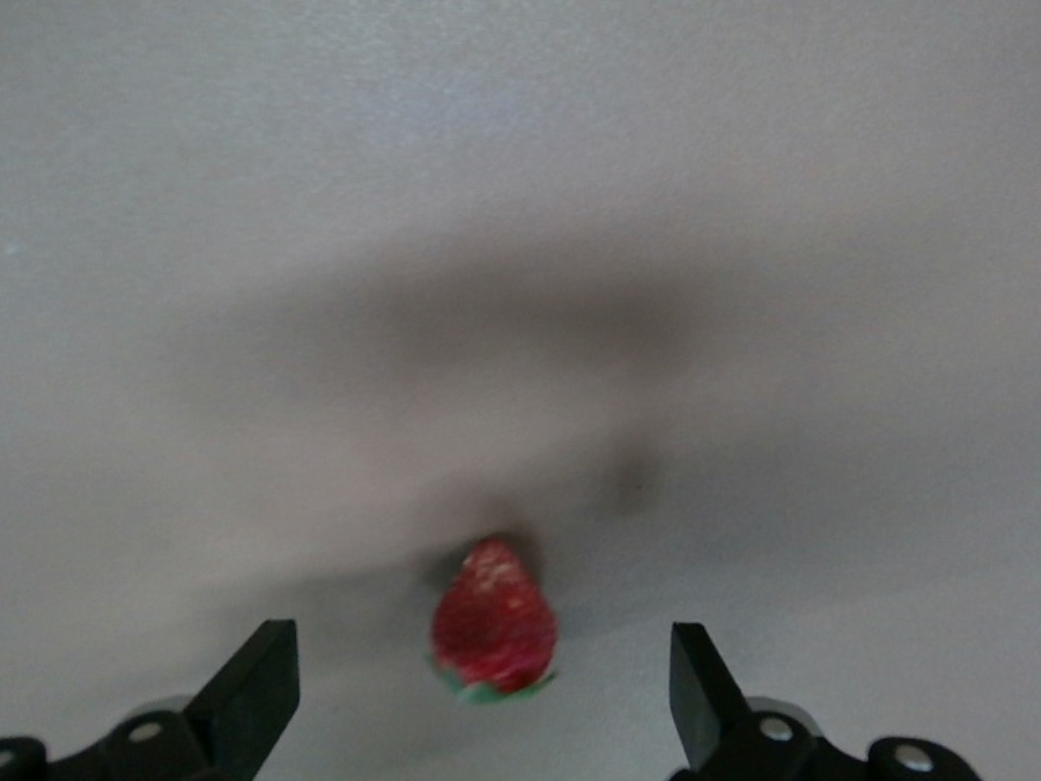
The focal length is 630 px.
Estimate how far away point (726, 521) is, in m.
0.16
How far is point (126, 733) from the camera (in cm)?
10.2
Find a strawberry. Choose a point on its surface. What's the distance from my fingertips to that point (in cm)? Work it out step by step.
Where the fingertips would meet: at (486, 636), depth: about 16.4 cm
Strawberry: at (493, 633), depth: about 14.3 cm
Ahead = object depth - fingertip depth = 14.3 - 16.4 = -2.1 cm
Right of the fingertips: about 0.3 cm
Down from the fingertips: about -0.8 cm
Straight-line distance = sqrt(ahead^2 + right^2 + down^2) = sqrt((-2.1)^2 + 0.3^2 + (-0.8)^2) = 2.3 cm
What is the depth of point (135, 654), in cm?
16.9
